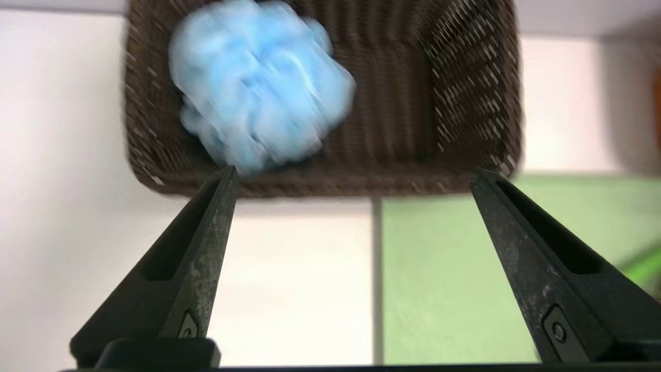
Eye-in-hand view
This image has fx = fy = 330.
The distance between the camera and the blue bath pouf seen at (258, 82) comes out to 9 inches.
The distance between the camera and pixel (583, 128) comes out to 15 inches.
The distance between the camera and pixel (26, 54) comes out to 14 inches.
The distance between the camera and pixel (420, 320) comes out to 13 inches.
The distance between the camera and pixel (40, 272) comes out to 12 inches.
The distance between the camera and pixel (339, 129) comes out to 13 inches.
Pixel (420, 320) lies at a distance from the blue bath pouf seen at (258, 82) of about 11 inches.
